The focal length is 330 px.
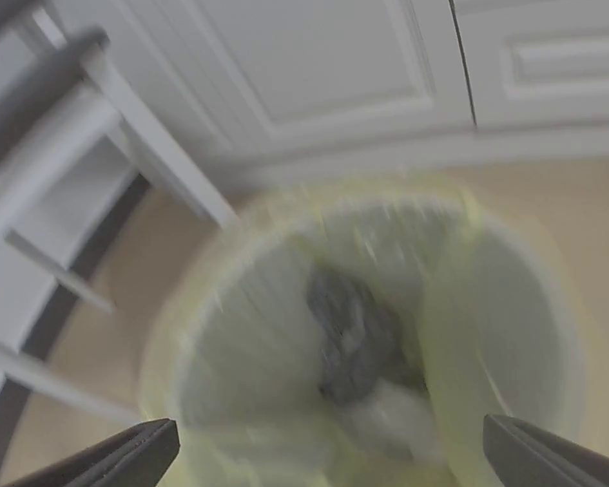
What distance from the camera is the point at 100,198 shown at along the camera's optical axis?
37.66 inches

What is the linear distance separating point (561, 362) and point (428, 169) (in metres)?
0.50

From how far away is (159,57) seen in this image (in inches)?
20.84

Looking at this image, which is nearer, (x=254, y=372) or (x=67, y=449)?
(x=254, y=372)

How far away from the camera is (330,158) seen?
24.72 inches

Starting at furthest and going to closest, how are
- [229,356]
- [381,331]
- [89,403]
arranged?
1. [89,403]
2. [381,331]
3. [229,356]

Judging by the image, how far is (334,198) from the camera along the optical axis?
0.23 m

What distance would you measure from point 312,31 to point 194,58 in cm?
21.7

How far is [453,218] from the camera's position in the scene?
18.2cm

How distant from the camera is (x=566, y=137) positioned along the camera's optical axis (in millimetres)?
413

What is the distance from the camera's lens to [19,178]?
10.67 inches

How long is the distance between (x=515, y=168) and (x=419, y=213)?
0.40 metres

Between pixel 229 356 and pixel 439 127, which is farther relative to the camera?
pixel 439 127

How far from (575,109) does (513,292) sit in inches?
16.00

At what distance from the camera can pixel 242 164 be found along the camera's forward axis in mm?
715

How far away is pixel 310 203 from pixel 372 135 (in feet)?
1.16

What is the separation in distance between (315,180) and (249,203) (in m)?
0.17

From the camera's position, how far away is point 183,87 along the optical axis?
57.6cm

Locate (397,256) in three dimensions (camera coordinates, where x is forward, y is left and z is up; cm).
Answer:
(22.8, -6.5, -0.9)

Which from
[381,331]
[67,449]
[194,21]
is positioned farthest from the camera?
[67,449]

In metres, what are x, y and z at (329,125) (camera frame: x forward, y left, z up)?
(0.554, -0.042, 0.202)

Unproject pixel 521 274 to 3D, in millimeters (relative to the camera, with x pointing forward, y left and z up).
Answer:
(147, -108, -15)

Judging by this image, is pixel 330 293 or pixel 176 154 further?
pixel 176 154
